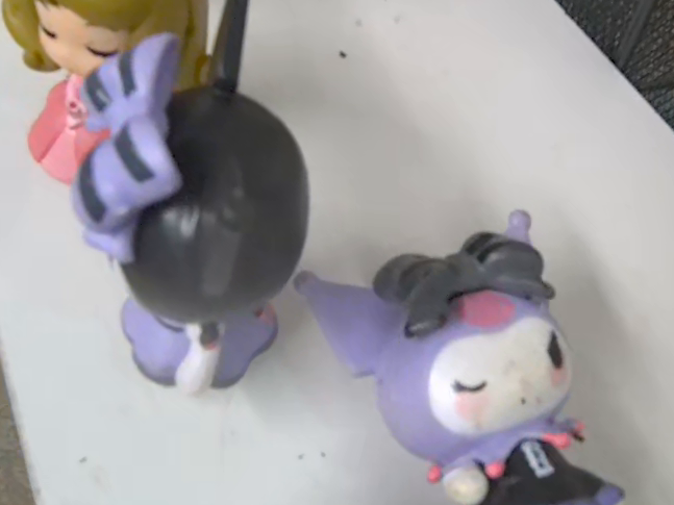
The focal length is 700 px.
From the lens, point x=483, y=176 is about 19.0 centimeters away.
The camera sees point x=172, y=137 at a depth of 10.4 centimeters.
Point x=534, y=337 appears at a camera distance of 11.9 centimeters.
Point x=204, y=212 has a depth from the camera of 10.2 centimeters.
